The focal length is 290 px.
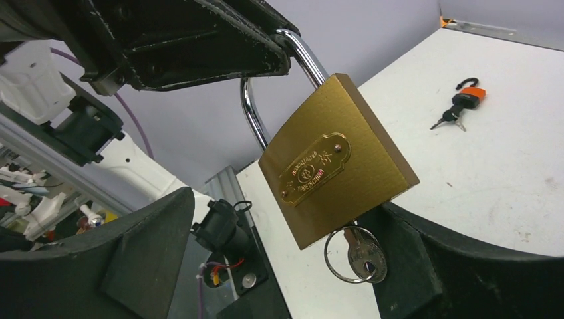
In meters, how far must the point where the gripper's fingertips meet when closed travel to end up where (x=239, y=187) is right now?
0.63

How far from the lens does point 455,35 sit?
737 millimetres

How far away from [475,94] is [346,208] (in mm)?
594

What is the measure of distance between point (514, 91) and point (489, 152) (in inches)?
6.15

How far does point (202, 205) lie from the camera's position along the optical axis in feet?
1.69

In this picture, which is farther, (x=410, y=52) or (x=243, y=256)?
(x=410, y=52)

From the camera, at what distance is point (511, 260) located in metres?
0.05

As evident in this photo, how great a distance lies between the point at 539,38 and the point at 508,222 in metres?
0.46

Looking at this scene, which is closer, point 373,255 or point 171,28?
point 373,255

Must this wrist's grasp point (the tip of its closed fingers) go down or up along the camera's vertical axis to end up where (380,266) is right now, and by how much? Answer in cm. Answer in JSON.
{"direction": "down", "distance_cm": 2.3}

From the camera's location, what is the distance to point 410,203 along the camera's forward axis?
0.50 m

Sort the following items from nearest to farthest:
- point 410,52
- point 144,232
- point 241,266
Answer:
point 144,232 → point 241,266 → point 410,52

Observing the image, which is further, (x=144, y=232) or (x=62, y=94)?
(x=62, y=94)

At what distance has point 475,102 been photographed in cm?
55.4

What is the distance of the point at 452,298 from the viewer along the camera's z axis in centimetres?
6.7

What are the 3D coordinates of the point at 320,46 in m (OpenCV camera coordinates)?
(0.106, -0.293, 0.747)

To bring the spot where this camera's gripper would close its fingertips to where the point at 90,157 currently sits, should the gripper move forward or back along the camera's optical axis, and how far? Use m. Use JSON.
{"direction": "forward", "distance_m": 0.263}

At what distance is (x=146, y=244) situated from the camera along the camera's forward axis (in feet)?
0.32

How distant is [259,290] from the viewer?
1.741ft

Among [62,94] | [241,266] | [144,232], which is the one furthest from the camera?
[241,266]

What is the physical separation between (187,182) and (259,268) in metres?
0.38

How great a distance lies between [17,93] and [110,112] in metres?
0.12

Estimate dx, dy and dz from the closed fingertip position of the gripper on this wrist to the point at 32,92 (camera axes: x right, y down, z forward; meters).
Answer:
(-0.282, -0.095, 0.178)

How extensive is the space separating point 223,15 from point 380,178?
96mm

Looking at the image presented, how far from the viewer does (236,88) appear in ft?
2.39

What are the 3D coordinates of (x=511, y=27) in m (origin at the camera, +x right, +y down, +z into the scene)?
(0.537, -0.306, 0.663)

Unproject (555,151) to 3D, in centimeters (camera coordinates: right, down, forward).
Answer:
(42.4, -1.1, 44.0)
